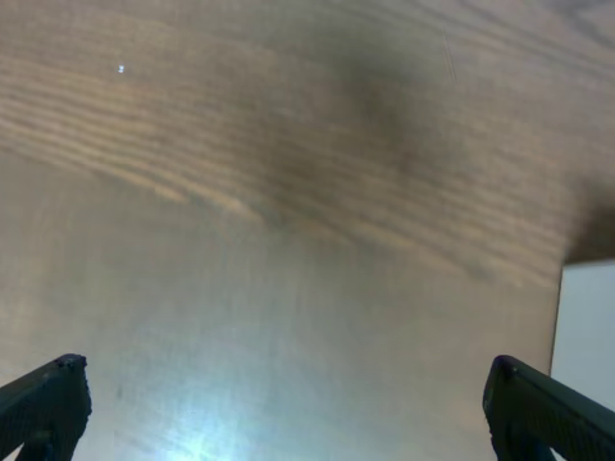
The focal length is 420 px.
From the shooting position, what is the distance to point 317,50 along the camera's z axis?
34.6 centimetres

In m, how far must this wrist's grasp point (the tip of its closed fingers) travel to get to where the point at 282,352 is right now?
0.22

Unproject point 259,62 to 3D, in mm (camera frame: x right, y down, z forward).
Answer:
(-40, -139, 341)

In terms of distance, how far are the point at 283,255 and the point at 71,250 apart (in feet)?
0.53

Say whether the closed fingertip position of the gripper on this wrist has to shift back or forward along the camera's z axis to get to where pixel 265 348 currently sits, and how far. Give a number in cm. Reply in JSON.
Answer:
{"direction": "forward", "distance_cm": 20.9}

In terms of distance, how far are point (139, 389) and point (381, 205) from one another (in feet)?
0.74

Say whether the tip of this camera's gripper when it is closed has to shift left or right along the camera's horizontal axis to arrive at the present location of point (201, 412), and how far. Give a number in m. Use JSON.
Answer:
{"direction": "left", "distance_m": 0.069}

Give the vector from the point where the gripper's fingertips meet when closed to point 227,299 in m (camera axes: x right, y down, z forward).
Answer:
(-0.053, 0.017, 0.213)

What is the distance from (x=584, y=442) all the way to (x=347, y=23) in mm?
353

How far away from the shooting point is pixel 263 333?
306mm

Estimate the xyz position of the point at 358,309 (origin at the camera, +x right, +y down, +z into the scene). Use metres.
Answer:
(0.037, 0.059, 0.313)

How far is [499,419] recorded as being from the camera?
0.289 ft

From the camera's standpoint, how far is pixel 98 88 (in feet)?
1.08

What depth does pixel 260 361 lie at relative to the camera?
30.2cm

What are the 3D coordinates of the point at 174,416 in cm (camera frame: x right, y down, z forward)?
(-9.5, 13.4, 29.1)

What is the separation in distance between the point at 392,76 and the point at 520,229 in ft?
0.52

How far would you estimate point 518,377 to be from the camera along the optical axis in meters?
0.08

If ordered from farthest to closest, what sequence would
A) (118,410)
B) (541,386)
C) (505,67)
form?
1. (505,67)
2. (118,410)
3. (541,386)

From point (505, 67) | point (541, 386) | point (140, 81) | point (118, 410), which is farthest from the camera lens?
point (505, 67)

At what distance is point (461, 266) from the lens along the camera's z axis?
0.32 m

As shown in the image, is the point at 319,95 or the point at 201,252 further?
the point at 319,95

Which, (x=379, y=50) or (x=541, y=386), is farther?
(x=379, y=50)

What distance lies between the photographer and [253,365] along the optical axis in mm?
301

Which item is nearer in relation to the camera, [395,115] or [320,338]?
[320,338]

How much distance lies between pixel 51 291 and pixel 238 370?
153 millimetres

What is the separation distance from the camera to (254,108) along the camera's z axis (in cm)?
33.4

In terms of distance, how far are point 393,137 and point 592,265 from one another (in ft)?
0.54
